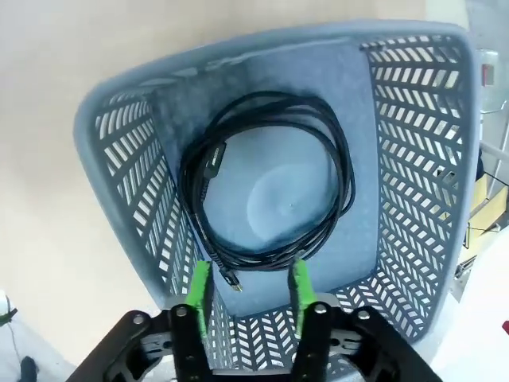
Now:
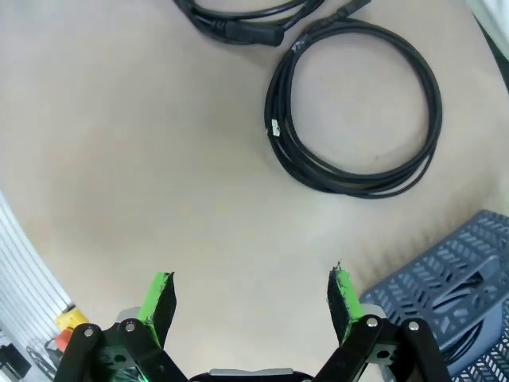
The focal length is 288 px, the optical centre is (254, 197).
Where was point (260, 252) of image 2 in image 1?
[56, 12]
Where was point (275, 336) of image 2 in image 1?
[49, 132]
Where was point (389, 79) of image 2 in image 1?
out of view
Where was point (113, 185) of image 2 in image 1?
out of view
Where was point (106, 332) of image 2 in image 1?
on the gripper
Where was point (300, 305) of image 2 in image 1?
[79, 88]
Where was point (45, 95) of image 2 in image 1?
out of view
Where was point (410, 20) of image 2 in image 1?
out of view
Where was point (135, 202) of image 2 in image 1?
out of view
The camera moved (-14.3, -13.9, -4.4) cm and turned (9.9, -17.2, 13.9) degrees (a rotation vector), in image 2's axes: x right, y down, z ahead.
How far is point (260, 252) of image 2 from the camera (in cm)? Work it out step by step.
Match in image 1: (56, 12)
Lens distortion: too large to triangulate
Estimated depth ~ 27.8 cm
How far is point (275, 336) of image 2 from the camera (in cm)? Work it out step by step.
Match in image 1: (49, 132)
Lens distortion: too large to triangulate
Estimated depth ~ 30.5 cm
